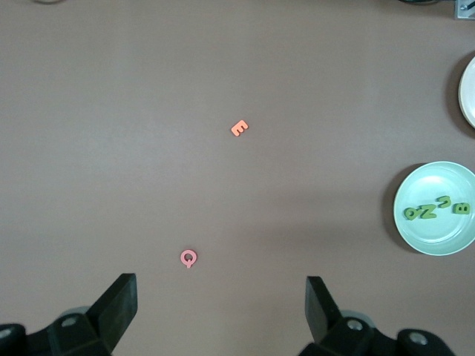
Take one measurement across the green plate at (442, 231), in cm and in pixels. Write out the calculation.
Real size: about 19.6 cm
Edges: (434, 162), (434, 255)
Apparent size = 255 - 162 = 93 px
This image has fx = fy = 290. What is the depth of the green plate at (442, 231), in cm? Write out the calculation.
Distance = focal length * real size / apparent size = 290 * 19.6 / 93 = 61.1 cm
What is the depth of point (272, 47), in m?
0.594
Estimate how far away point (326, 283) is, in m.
0.620
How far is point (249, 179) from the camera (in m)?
0.605
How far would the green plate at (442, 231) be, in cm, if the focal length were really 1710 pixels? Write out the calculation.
Distance = focal length * real size / apparent size = 1710 * 19.6 / 93 = 360.4 cm
